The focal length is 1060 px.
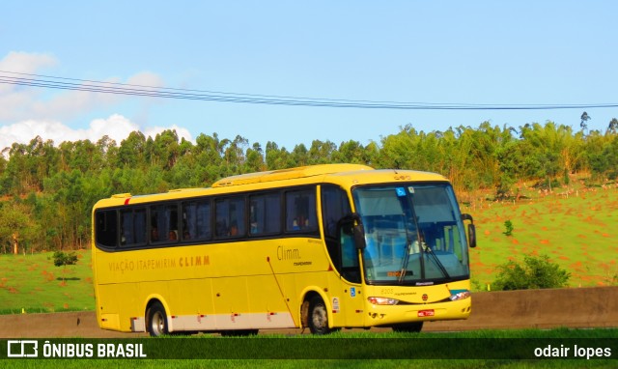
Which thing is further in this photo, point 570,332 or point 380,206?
point 380,206

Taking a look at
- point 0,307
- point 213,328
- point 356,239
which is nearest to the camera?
point 356,239

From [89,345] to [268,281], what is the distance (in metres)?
5.60

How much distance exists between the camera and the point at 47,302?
6888 cm

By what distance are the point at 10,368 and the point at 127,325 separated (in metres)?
11.4

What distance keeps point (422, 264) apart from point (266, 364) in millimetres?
7190

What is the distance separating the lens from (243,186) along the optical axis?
2464 centimetres

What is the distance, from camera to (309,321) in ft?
74.1

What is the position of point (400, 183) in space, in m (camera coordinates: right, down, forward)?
(1.90, -0.03, 22.03)

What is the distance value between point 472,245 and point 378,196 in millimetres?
2237

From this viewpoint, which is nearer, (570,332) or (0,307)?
(570,332)

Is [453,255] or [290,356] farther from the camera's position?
[453,255]

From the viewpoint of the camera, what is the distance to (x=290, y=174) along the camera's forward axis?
2366 centimetres

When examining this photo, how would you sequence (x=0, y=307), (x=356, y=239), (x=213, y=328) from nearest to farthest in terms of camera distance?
(x=356, y=239) → (x=213, y=328) → (x=0, y=307)

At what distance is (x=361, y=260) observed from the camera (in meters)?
21.0

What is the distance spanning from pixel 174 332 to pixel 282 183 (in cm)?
579

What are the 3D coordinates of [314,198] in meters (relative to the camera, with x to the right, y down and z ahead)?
(0.11, 0.30, 22.38)

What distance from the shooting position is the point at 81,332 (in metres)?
32.7

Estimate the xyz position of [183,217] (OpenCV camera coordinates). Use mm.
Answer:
(-3081, 821, 26047)

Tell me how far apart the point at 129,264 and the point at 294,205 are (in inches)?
261

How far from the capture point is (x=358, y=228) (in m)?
20.6

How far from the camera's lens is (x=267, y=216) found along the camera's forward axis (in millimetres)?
23641

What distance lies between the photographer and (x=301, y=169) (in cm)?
2364
